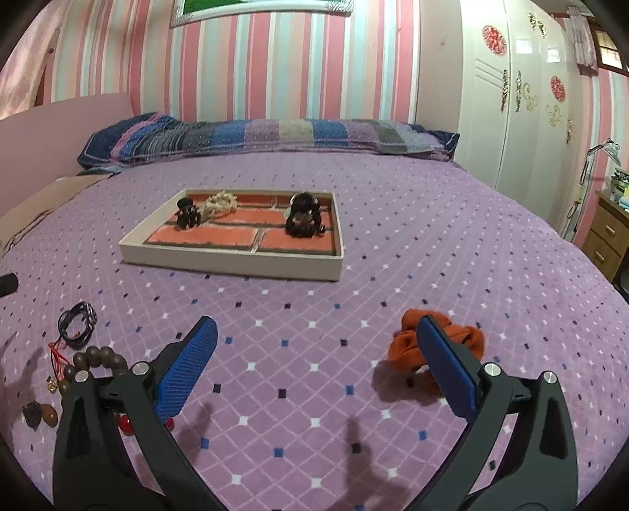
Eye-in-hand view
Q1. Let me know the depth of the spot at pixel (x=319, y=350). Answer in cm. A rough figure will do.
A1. I'd say 20 centimetres.

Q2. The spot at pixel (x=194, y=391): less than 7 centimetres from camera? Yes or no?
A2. No.

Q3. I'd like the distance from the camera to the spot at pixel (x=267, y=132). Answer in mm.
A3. Roughly 1032 millimetres from the viewpoint.

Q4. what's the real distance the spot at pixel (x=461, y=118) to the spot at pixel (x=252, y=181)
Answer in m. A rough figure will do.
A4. Just about 1.19 metres.

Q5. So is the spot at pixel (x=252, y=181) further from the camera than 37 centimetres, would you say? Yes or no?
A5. Yes.

